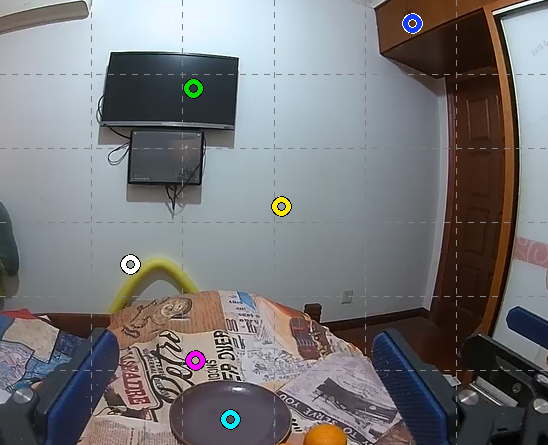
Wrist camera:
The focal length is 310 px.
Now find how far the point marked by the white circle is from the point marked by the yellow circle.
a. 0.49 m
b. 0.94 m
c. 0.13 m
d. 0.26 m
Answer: b. 0.94 m
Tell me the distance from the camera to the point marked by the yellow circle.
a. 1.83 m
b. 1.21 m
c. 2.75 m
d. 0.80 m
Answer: a. 1.83 m
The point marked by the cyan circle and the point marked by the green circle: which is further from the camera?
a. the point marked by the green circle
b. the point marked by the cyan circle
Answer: a. the point marked by the green circle
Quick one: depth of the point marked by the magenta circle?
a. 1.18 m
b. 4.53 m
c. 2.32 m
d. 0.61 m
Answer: d. 0.61 m
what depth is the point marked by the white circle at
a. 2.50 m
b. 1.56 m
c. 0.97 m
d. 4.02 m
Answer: b. 1.56 m
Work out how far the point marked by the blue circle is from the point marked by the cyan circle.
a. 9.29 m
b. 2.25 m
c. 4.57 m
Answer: b. 2.25 m
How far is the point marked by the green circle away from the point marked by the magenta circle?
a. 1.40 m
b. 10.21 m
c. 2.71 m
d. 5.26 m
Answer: a. 1.40 m
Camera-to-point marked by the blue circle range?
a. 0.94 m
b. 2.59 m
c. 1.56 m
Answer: c. 1.56 m
